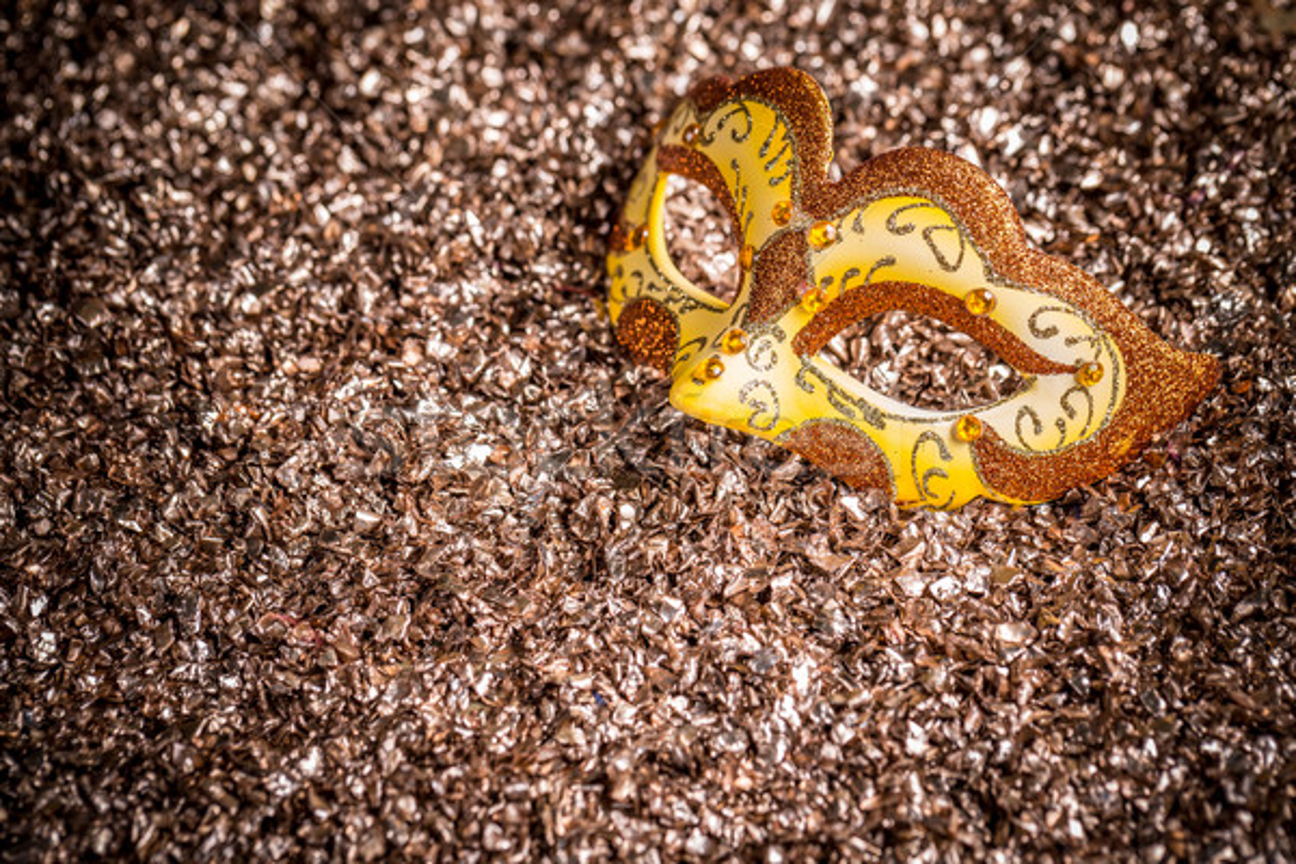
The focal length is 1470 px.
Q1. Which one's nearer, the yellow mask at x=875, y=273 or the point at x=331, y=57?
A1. yellow mask at x=875, y=273

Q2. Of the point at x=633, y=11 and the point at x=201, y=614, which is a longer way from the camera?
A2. point at x=633, y=11

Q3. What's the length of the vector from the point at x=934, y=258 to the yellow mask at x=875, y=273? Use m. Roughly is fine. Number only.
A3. 0.01

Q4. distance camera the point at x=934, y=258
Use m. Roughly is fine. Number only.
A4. 0.22

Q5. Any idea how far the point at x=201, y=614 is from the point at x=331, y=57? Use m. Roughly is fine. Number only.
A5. 0.13

